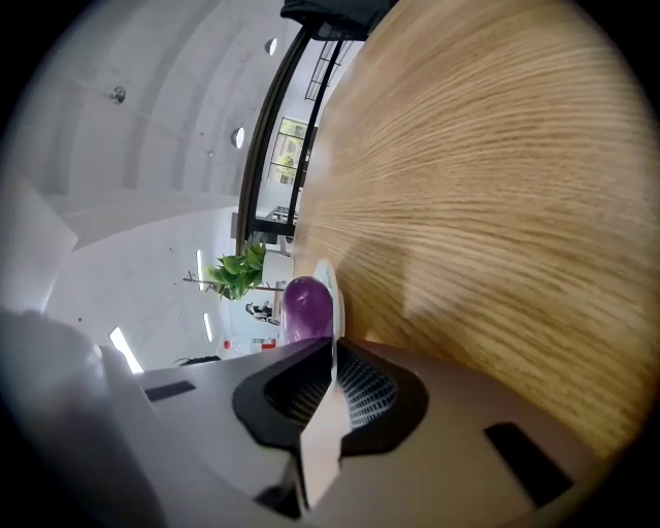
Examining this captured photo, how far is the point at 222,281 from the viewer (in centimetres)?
39.7

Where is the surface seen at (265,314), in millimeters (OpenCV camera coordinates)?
(-2225, 1688, 4837)

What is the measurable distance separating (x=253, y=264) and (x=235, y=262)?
0.160 ft

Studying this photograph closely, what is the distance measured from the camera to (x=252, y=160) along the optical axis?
0.54 metres

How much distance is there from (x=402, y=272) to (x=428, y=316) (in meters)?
0.03

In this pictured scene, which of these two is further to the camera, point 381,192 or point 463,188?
point 381,192

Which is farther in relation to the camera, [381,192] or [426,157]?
[381,192]

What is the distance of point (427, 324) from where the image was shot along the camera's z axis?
0.06m

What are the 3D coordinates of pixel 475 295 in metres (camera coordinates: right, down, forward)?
(0.053, 0.012, 0.045)

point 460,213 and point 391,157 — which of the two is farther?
point 391,157

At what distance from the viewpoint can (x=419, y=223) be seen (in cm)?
7.6

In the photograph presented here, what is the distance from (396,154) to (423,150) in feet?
0.09

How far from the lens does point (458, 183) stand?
0.05 meters

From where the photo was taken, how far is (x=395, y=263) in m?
0.09

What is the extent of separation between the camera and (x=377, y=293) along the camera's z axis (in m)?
0.10

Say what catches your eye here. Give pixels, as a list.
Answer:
- eggplant [306,306]
- plate [334,295]

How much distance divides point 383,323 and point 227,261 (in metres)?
0.42

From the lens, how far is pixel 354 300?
5.23 inches
